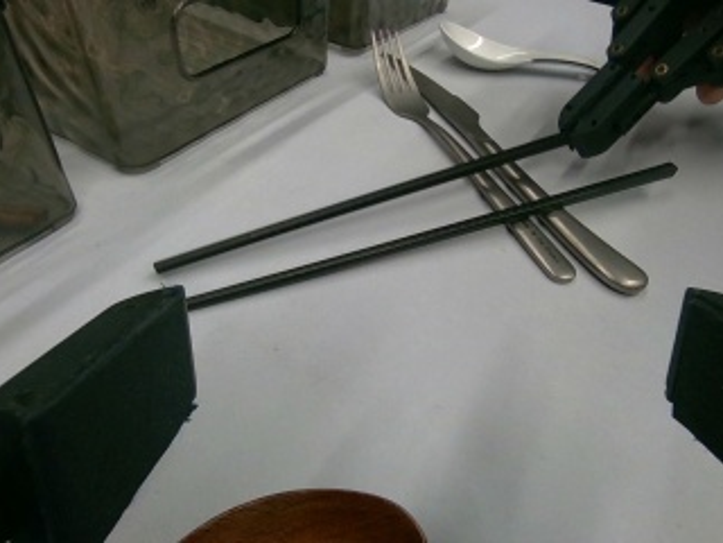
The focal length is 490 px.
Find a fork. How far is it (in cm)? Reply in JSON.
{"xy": [405, 100], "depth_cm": 28.1}
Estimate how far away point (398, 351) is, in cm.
16.6
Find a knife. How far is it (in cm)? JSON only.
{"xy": [604, 261], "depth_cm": 20.4}
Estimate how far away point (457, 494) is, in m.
0.136
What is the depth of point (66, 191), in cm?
18.3
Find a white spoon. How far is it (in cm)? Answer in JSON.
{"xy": [484, 53], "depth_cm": 32.4}
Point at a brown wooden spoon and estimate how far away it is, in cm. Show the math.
Location: (317, 514)
Endpoints: (215, 515), (410, 515)
Size in the image = 410 − 215 = 195 px
Actual size ≈ 4.5 cm
Depth = focal length × actual size ÷ size in the image = 490 × 4.5 ÷ 195 = 11.3 cm
